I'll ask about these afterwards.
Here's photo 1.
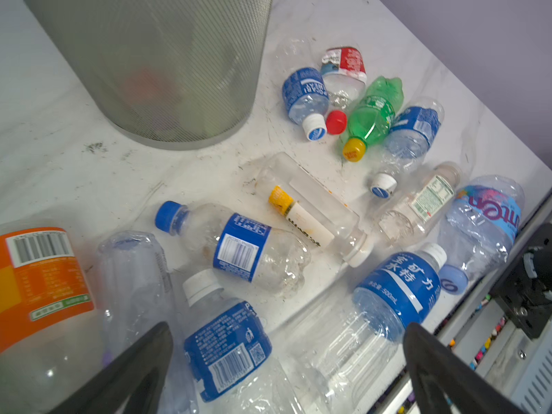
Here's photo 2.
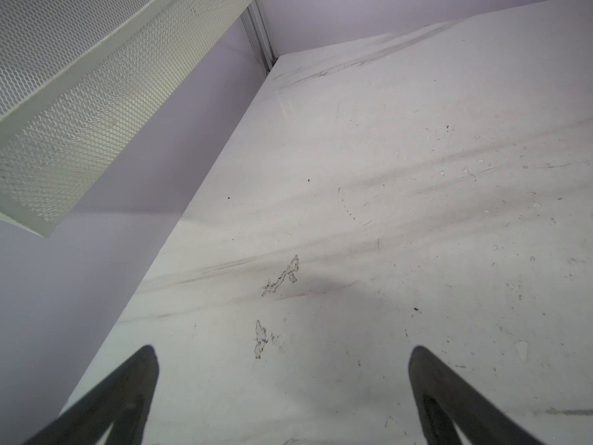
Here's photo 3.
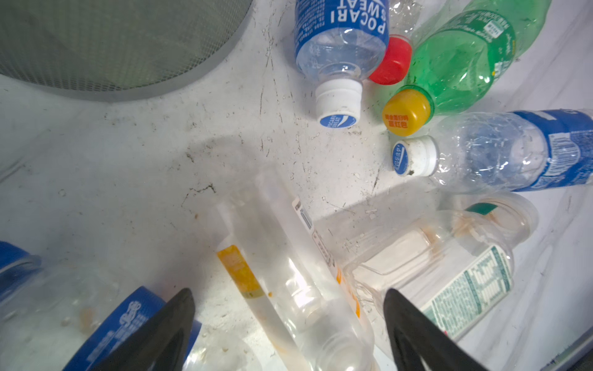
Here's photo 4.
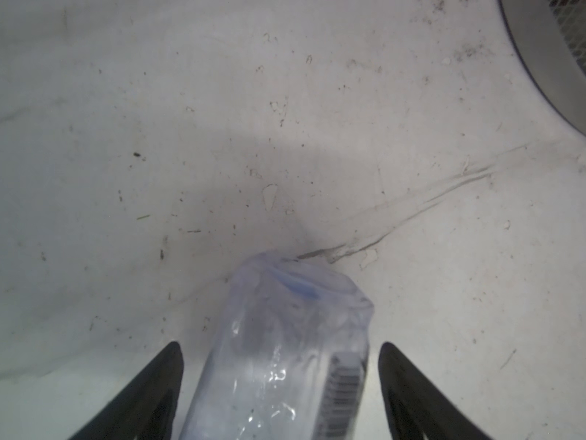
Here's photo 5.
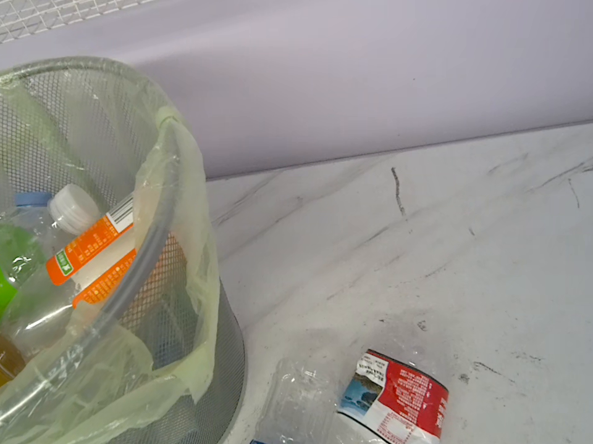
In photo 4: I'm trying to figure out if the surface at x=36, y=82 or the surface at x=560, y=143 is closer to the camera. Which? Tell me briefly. Closer: the surface at x=36, y=82
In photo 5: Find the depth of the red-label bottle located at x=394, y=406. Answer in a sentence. Its depth is about 36.6 centimeters.
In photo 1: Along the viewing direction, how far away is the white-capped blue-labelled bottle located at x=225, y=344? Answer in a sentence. That's 18.6 centimeters.
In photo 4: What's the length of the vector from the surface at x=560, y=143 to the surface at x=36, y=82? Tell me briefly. About 25.1 centimeters apart.
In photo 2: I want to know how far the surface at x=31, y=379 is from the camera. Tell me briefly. 24.6 centimeters, roughly.
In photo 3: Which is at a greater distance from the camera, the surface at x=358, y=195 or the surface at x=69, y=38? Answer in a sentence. I think the surface at x=358, y=195.
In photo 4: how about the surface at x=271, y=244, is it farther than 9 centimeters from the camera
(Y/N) Y
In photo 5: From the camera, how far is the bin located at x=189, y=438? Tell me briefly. Estimated at 32.0 centimeters.
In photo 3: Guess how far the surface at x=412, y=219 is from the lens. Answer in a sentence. The surface at x=412, y=219 sits about 19.3 centimeters away.
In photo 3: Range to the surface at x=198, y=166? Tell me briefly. 15.3 centimeters, roughly.
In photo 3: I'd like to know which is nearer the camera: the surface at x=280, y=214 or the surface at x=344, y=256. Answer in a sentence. The surface at x=280, y=214 sits closer.
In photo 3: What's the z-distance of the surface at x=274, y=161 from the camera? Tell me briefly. 16.6 centimeters or so.
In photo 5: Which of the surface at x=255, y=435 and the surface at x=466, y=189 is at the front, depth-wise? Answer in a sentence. The surface at x=255, y=435 is closest.
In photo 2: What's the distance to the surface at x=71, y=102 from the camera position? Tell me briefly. Depth: 12.9 centimeters.
